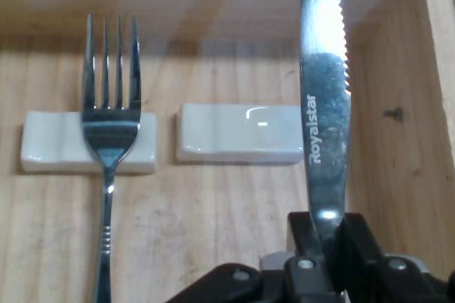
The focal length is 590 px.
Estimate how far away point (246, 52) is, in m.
0.383
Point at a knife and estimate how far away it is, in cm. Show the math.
Location: (325, 111)
Opposite edges: (300, 89), (347, 89)
Size in pixels = 347 − 300 = 47 px
Actual size ≈ 1.4 cm
Depth = focal length × actual size / size in pixels = 590 × 1.4 / 47 = 17.6 cm
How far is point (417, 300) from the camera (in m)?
0.117
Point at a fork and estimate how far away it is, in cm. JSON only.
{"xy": [110, 159], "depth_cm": 32.8}
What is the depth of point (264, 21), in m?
0.363
